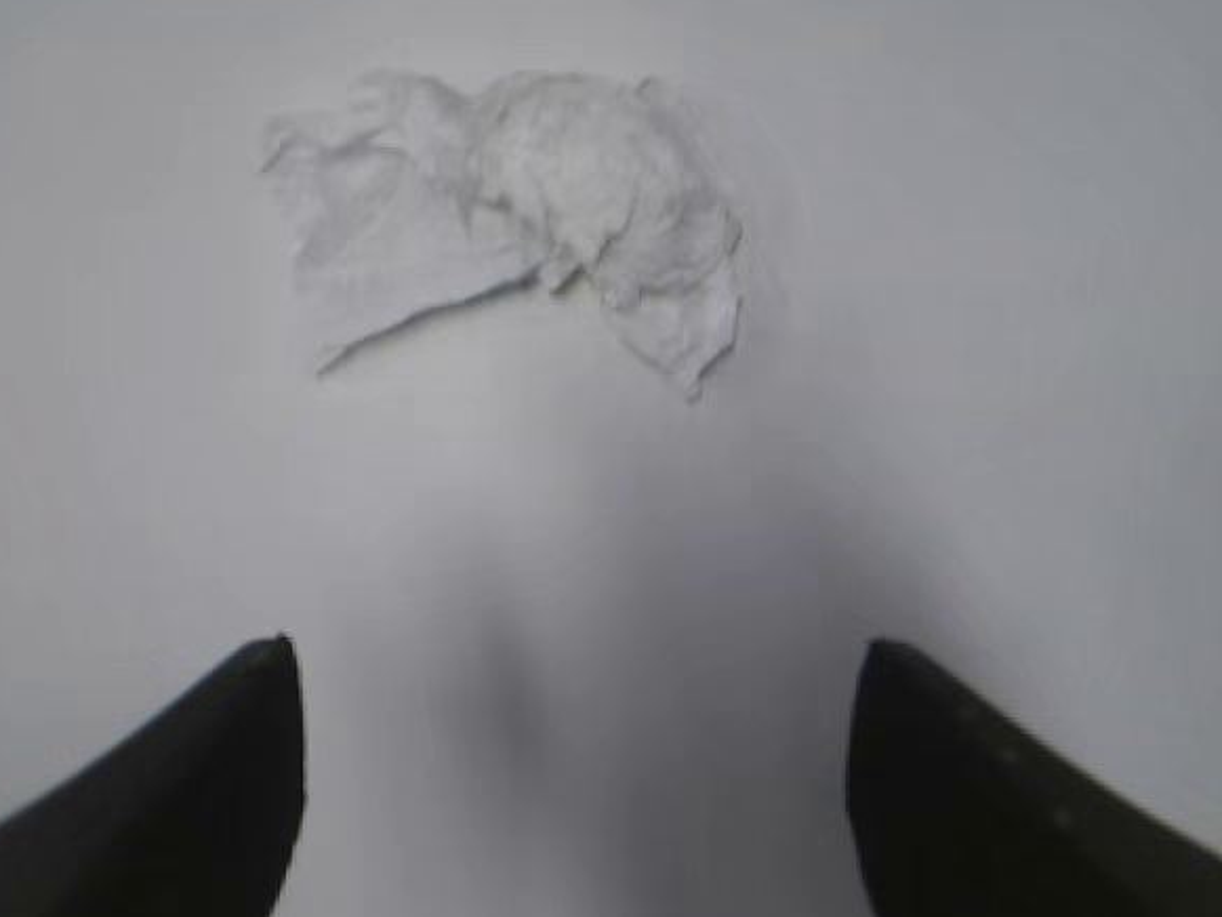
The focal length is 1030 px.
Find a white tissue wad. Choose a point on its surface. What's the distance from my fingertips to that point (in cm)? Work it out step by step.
Where the fingertips would meet: pixel (572, 746), depth ~ 12.0 cm
White tissue wad: pixel (430, 196), depth ~ 23.4 cm
Forward = object depth - fingertip depth = 23.4 - 12.0 = 11.4 cm
Right of the fingertips ~ -3.0 cm
Down from the fingertips ~ -9.1 cm
Straight-line distance = sqrt(forward**2 + right**2 + down**2) = sqrt(11.4**2 + (-3.0)**2 + (-9.1)**2) = 14.9 cm
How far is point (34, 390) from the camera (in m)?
0.237
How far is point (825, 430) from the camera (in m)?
0.230
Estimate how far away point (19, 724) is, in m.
0.235
